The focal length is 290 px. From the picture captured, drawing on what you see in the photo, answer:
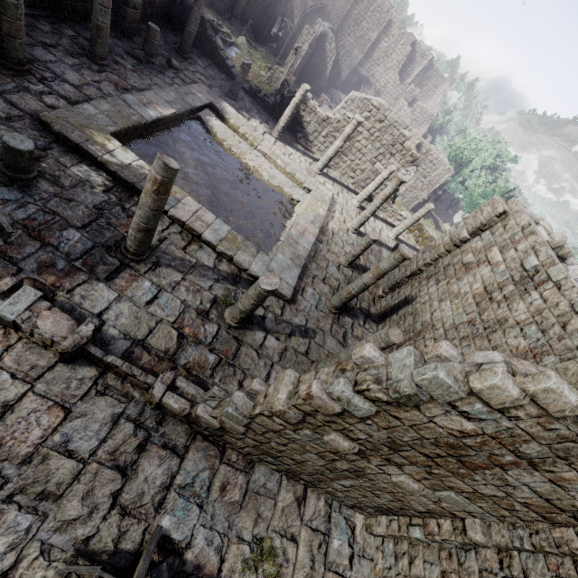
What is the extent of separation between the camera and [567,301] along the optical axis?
7.49 m

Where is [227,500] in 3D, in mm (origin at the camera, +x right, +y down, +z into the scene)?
(-1383, 4735, 6461)

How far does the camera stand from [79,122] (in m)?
9.26

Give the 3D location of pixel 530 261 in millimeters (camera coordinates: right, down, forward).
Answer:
(7491, -854, 8961)

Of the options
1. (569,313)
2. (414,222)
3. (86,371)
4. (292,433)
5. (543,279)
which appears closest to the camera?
(292,433)

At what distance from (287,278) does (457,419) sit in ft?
26.0

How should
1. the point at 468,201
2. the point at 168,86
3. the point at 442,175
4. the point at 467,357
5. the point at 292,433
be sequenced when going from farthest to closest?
the point at 468,201 → the point at 442,175 → the point at 168,86 → the point at 292,433 → the point at 467,357

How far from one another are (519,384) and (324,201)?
47.5 feet

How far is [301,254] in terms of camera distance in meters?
12.6

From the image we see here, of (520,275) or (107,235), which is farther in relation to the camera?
(520,275)

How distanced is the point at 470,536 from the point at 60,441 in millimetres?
8163

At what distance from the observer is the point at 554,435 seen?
361 centimetres

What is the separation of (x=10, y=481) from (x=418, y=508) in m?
7.92

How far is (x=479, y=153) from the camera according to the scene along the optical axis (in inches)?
1453

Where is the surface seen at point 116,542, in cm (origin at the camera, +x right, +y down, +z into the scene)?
(-309, 452, 516)

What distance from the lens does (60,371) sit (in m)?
5.95

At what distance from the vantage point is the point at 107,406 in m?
6.09

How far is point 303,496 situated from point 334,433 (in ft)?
11.5

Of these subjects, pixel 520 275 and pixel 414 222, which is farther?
pixel 414 222

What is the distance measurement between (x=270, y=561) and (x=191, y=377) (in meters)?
4.36

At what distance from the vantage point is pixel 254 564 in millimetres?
6055

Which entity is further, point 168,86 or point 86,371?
point 168,86

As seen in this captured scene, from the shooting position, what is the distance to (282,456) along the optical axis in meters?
6.58
